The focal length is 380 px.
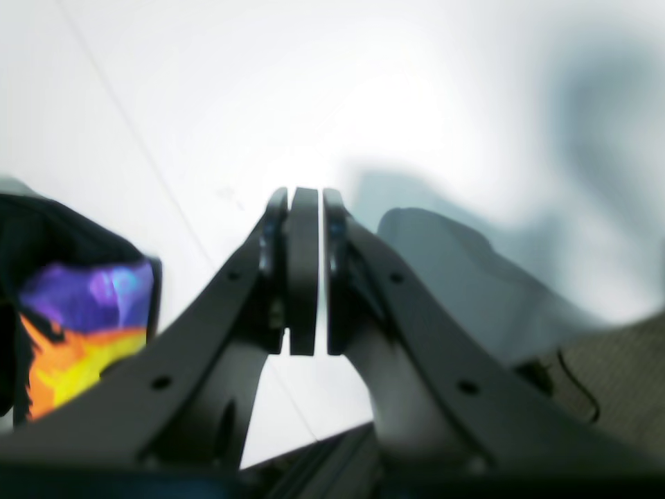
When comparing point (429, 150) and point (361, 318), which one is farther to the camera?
point (429, 150)

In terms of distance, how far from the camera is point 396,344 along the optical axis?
0.07m

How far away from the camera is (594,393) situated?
78.3 cm

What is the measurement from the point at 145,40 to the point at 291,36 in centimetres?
9.3

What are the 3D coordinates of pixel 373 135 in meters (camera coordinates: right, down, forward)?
(0.016, -0.046, 0.153)

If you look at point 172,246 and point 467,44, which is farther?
point 172,246

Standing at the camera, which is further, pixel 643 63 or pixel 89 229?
pixel 89 229

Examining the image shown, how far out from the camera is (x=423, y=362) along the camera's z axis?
0.06 meters

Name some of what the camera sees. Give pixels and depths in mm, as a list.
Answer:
- T-shirt (77, 305): 210 mm

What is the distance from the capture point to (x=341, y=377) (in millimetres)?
180

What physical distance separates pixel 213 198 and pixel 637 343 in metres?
0.85

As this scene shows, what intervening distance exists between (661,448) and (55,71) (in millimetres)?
1077

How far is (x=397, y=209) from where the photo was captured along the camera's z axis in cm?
15.6

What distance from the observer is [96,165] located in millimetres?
236

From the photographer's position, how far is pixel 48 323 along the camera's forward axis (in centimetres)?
20.9

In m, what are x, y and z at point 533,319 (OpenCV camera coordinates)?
(0.075, 0.026, 0.145)

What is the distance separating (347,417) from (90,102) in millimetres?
238

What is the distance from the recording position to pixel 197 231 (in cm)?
20.8
